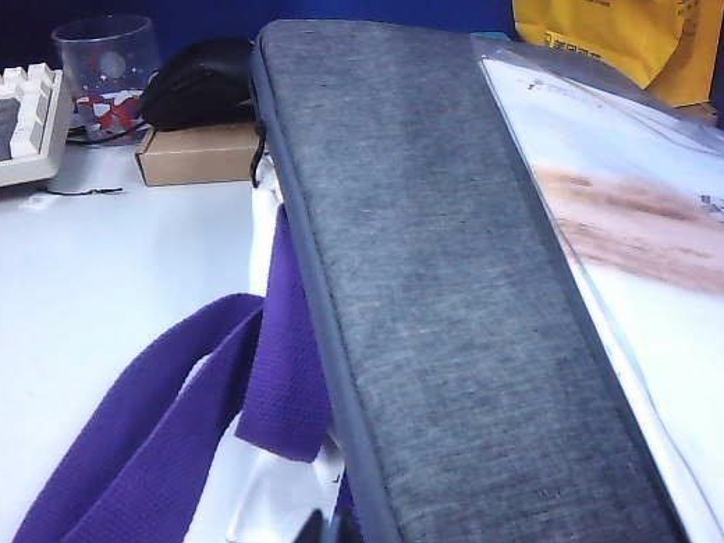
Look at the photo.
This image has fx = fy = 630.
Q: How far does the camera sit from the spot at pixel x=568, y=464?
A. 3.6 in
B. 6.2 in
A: B. 6.2 in
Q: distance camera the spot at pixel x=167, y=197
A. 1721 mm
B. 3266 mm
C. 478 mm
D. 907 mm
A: C. 478 mm
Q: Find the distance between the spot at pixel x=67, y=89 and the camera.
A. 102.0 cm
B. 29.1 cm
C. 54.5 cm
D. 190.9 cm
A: C. 54.5 cm
